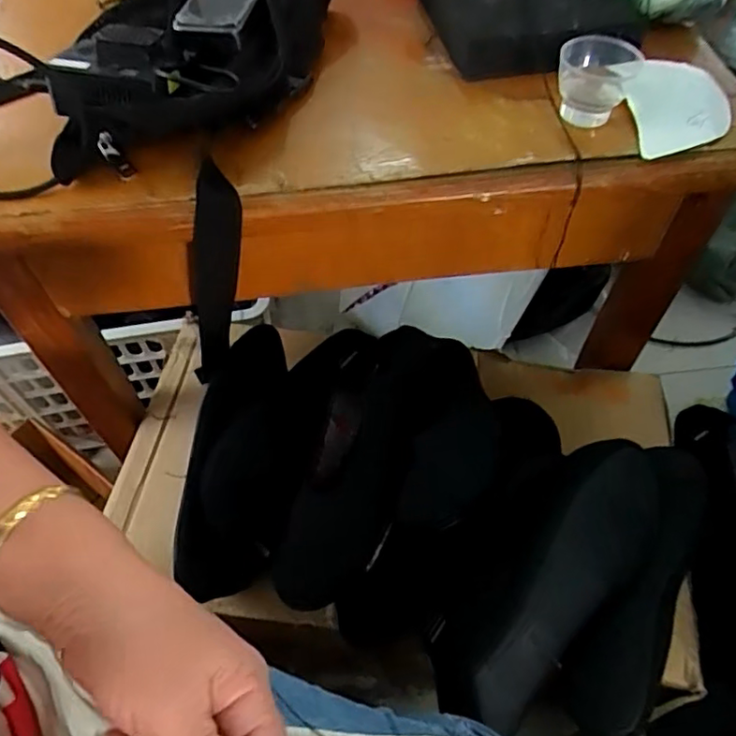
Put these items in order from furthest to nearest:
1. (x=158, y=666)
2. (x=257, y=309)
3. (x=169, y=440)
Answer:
(x=257, y=309), (x=169, y=440), (x=158, y=666)

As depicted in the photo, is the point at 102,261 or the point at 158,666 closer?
the point at 158,666

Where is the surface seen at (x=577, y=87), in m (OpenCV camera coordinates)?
(0.152, -0.204, 0.439)

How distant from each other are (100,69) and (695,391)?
0.96 metres

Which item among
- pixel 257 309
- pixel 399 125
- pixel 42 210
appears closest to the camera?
pixel 42 210

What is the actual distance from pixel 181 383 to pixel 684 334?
0.85 meters

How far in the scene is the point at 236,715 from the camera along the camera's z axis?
9.94 inches

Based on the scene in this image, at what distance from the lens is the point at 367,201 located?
0.42 m

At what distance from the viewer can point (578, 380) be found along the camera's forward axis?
0.66 meters

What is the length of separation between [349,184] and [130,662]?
12.28 inches

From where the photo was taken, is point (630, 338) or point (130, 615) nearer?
point (130, 615)

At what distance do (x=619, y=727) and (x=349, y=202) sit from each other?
43.8cm

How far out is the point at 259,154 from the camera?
43.5 cm

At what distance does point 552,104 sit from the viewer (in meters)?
0.45

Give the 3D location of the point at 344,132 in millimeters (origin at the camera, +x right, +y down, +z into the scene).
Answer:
(-18, -173, 444)

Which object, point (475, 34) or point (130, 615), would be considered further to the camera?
point (475, 34)

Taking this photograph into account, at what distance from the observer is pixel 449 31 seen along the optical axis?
50.9 cm

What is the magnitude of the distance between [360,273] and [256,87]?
0.15 metres

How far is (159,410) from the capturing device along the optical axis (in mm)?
645

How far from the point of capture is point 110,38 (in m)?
0.42

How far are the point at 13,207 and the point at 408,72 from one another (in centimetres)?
30.9

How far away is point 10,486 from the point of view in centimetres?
27.7

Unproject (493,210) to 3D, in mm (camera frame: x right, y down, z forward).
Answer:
(89, -113, 432)
